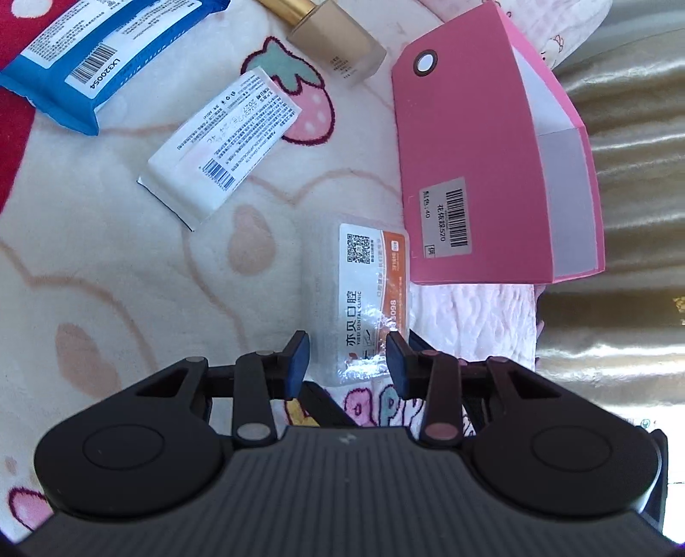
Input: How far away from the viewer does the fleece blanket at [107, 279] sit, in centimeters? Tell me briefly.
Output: 11.6 cm, roughly.
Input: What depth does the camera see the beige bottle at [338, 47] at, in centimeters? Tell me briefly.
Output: Its depth is about 18.4 cm.
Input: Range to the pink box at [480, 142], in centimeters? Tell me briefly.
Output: Maybe 17.8 cm.
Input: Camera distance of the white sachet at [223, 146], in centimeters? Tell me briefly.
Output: That's 13.7 cm.
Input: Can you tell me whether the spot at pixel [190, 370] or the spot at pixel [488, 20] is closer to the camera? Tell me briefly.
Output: It's the spot at pixel [190, 370].
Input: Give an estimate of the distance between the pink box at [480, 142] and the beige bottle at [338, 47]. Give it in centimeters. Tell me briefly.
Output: Around 11.5 cm, point to point.
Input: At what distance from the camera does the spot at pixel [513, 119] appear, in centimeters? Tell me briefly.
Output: The camera is 15.7 cm from the spot at pixel [513, 119].
